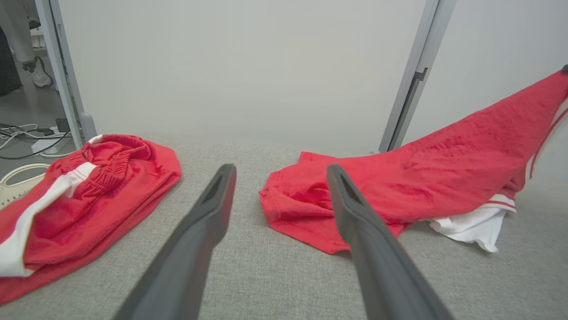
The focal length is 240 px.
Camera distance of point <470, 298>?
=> 8.0in
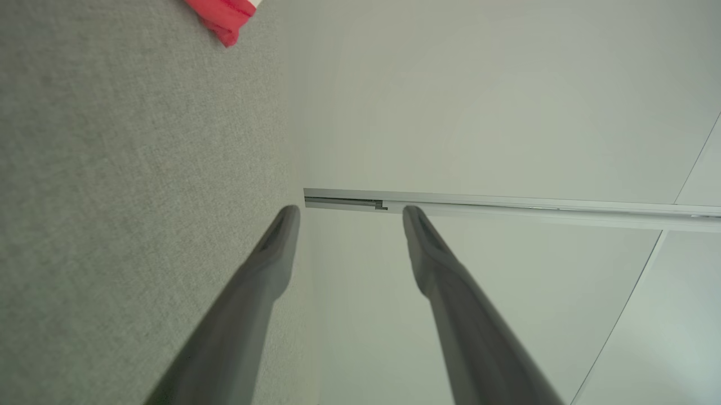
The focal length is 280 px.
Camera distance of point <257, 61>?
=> 9.6in
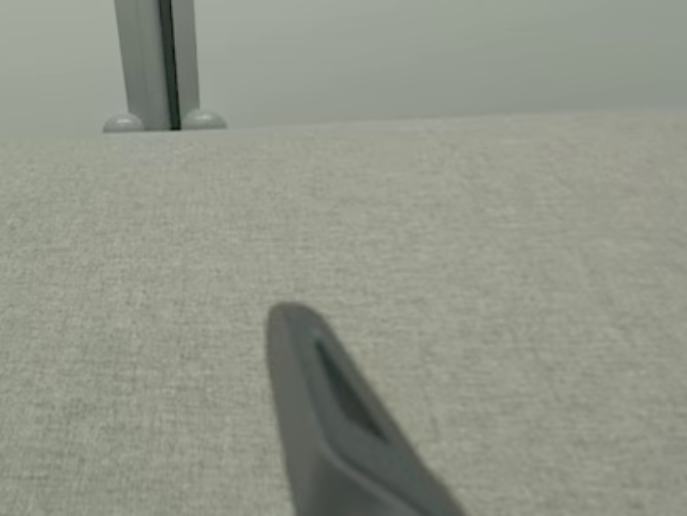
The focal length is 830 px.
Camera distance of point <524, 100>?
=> 28.3in
